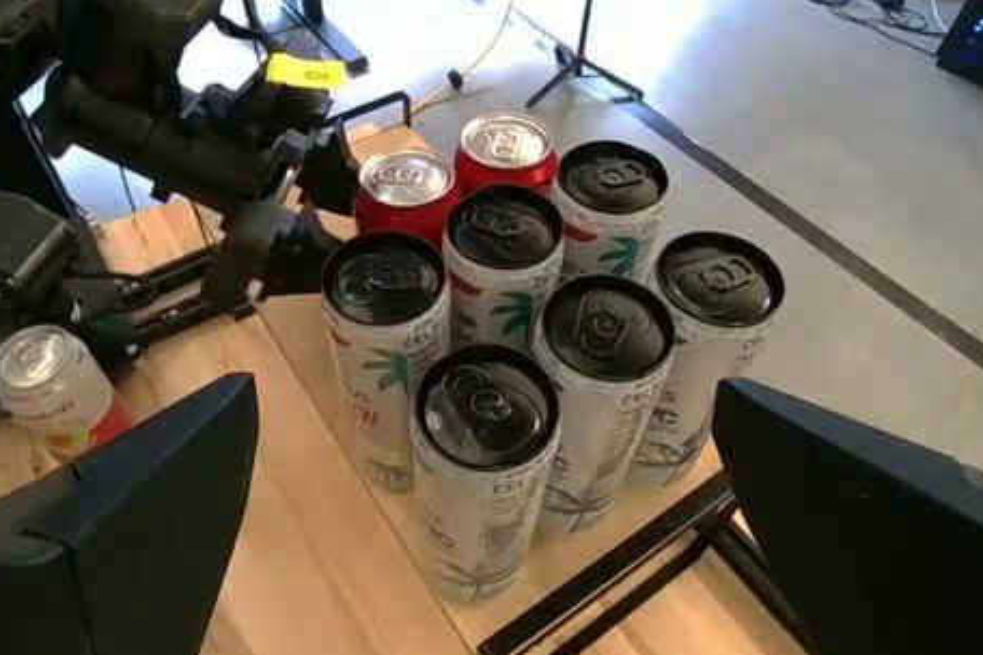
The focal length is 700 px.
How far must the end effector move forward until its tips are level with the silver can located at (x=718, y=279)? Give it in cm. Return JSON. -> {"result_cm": 18.7}
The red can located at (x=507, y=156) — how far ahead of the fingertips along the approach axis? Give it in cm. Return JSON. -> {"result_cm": 31.0}
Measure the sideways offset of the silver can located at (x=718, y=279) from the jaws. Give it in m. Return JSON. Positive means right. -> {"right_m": 0.110}
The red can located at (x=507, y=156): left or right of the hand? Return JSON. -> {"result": "right"}
